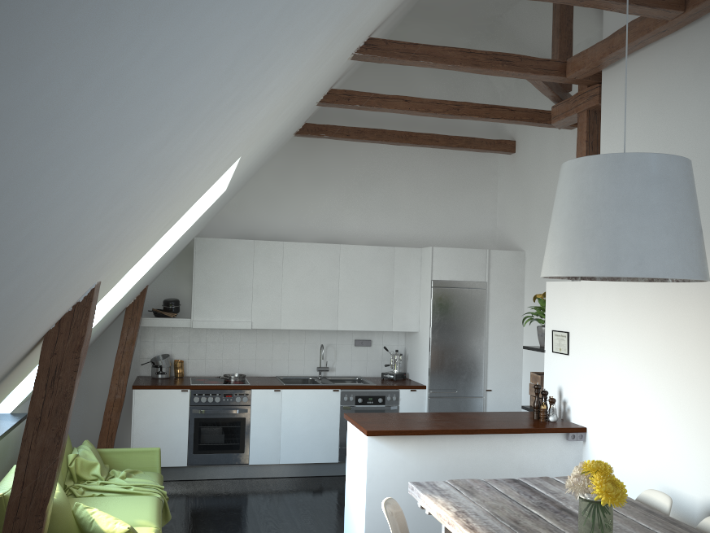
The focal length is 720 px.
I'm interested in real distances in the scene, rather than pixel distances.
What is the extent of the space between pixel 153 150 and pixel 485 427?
4072 mm

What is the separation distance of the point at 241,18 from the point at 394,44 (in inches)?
153

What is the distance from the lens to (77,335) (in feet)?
9.30

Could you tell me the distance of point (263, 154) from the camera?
578 centimetres

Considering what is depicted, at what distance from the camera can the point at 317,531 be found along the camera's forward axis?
18.3 feet

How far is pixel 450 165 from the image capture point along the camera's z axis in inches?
331

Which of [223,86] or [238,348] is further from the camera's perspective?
[238,348]

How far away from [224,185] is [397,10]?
1.83 metres

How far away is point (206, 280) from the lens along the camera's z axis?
7.27 metres

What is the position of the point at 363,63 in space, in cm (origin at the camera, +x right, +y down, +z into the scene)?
(10, -230, 819)

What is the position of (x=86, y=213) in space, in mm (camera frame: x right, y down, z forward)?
(-583, -115, 1571)

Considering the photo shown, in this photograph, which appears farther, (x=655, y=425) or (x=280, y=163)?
(x=280, y=163)

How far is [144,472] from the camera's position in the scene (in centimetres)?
547

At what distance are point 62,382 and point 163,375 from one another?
467 centimetres

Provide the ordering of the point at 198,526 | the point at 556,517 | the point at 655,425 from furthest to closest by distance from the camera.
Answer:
the point at 198,526 → the point at 655,425 → the point at 556,517

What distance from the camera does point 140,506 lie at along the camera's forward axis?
4.61m

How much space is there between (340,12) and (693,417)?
3.18m

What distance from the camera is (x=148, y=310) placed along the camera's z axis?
7.21 metres

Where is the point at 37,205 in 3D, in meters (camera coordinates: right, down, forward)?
(-0.51, -0.10, 1.17)

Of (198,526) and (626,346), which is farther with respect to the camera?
(198,526)

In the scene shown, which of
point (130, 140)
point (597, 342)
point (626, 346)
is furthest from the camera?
point (597, 342)

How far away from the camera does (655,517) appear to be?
3.59 metres

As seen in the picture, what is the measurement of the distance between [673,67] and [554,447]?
9.02ft
